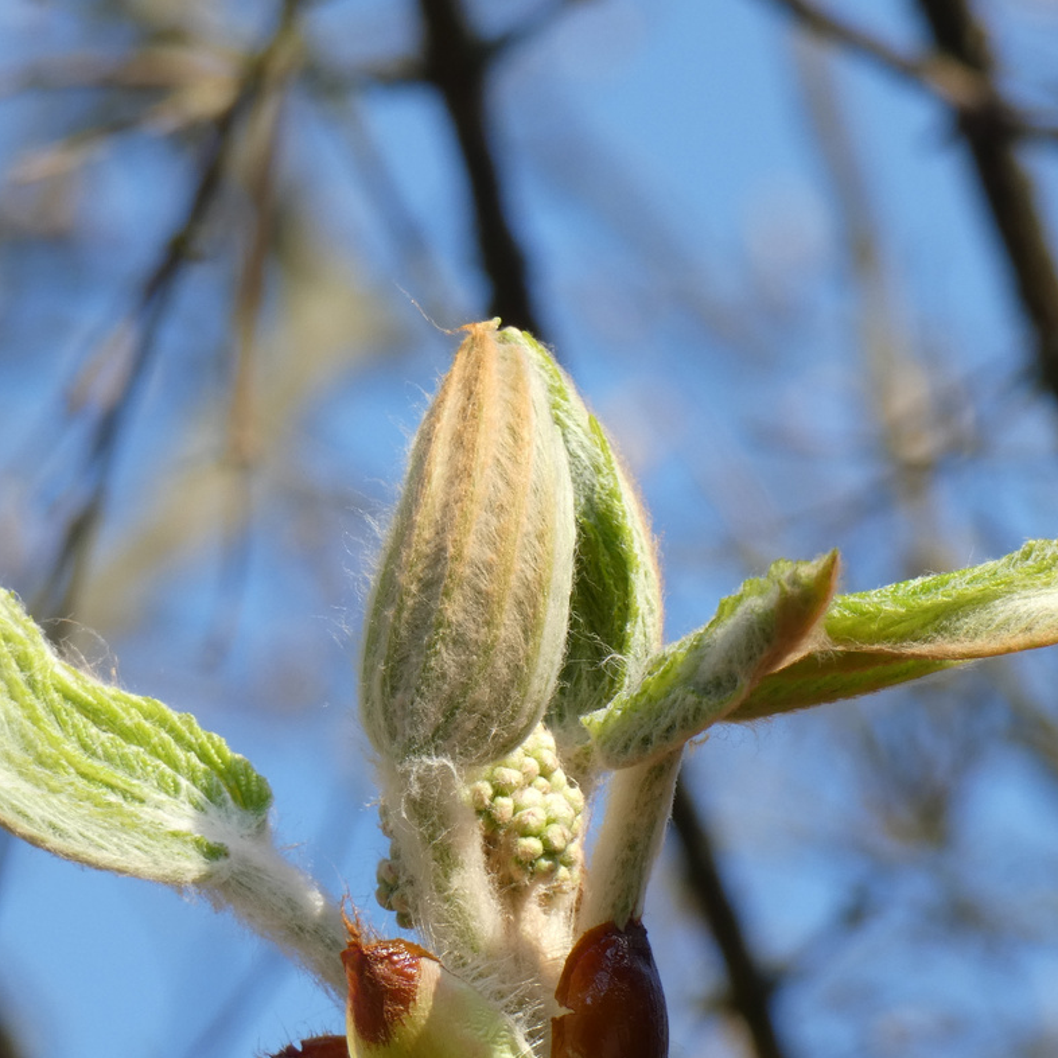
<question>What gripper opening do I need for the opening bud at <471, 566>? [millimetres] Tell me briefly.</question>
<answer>In reality, the opening bud at <471, 566> is 11 millimetres wide.</answer>
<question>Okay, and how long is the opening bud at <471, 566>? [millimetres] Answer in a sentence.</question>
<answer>A ruler laid along the opening bud at <471, 566> would read about 25 millimetres.</answer>
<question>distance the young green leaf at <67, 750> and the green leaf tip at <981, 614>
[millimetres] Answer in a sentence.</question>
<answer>Measured point to point, the young green leaf at <67, 750> and the green leaf tip at <981, 614> are 56 millimetres apart.</answer>
